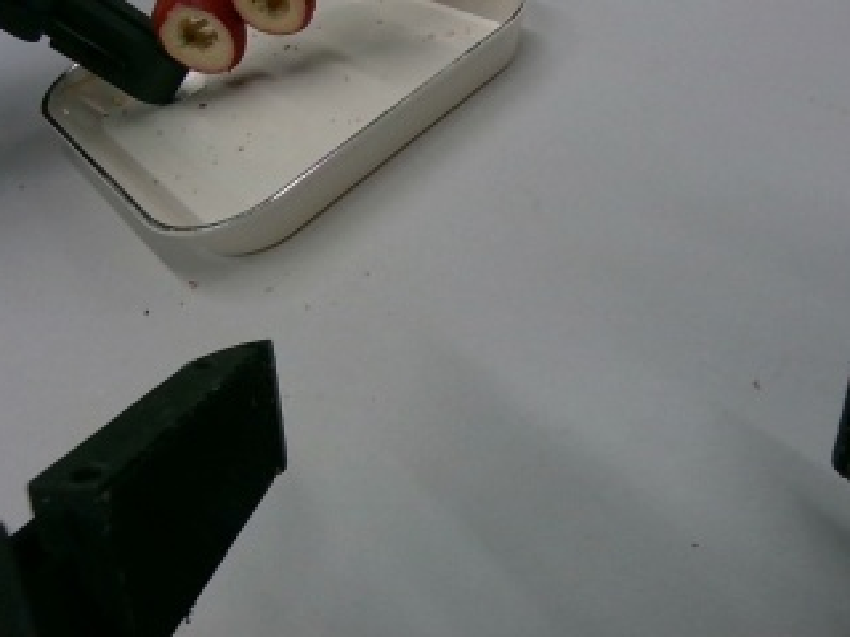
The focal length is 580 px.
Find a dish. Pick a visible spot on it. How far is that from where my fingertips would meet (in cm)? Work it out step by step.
Where the fingertips would meet: pixel (549, 351), depth ≈ 11.2 cm
Dish: pixel (381, 120), depth ≈ 16.9 cm
Forward = object depth - fingertip depth = 16.9 - 11.2 = 5.7 cm
Right of the fingertips ≈ -4.5 cm
Down from the fingertips ≈ -6.4 cm
Distance = √(forward² + right² + down²) = √(5.7² + (-4.5)² + (-6.4)²) = 9.7 cm
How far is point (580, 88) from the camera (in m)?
0.191
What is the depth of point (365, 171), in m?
0.179
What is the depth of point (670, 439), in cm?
11.8
